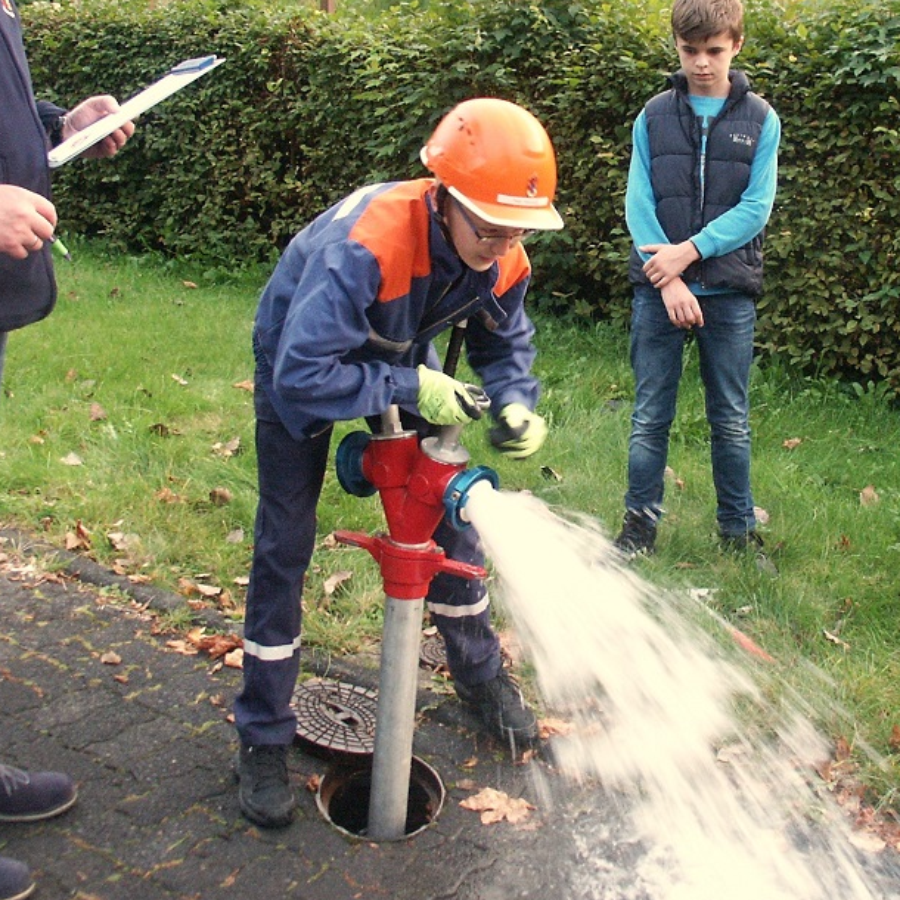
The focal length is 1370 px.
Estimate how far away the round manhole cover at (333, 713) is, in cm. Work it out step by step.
Endpoints: (291, 706), (376, 706)
Actual size ≈ 24.0 cm
Size in pixels = 376 - 291 = 85 px
Distance = focal length · actual size / size in pixels = 1370 · 24.0 / 85 = 386.8 cm
